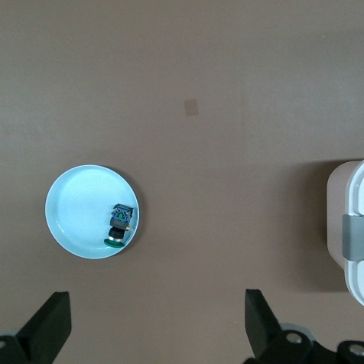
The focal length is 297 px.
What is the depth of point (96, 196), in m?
0.582
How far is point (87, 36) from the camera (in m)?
0.550
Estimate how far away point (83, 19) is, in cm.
54.6
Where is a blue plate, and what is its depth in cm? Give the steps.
Location: (79, 215)
Edges: (45, 212), (139, 212)
Size in pixels = 139 - 45 = 94 px
Actual size: about 18.5 cm
Distance from the camera = focal length * actual size / size in pixels = 297 * 18.5 / 94 = 58.5 cm
